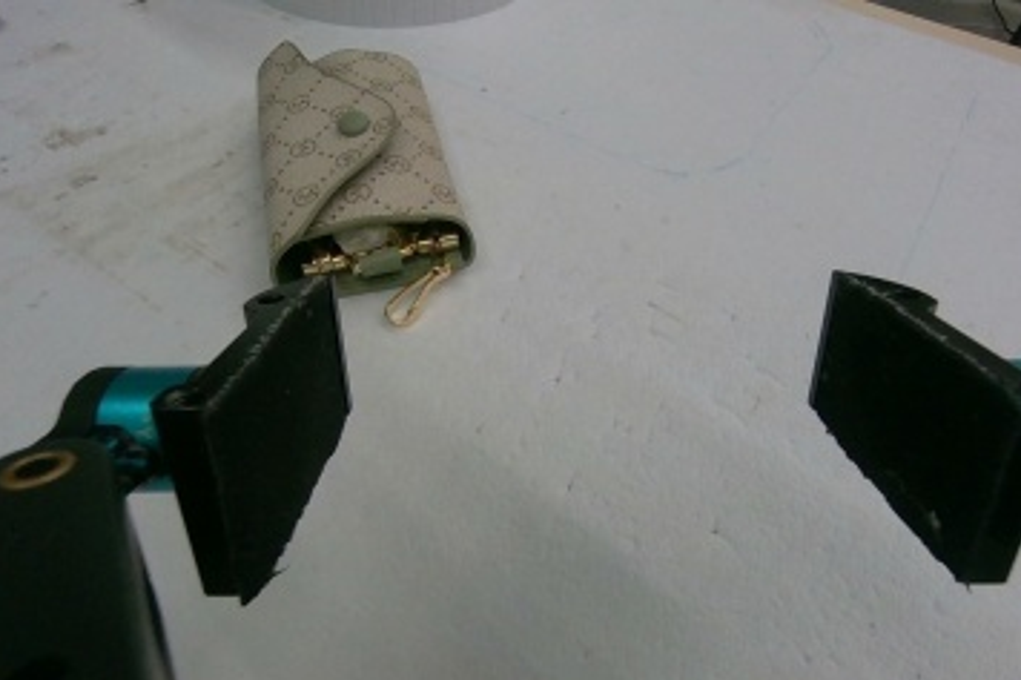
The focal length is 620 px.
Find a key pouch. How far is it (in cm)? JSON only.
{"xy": [362, 210], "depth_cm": 18.3}
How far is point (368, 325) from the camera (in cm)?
18.9
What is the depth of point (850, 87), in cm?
29.5
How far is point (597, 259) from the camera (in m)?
0.213
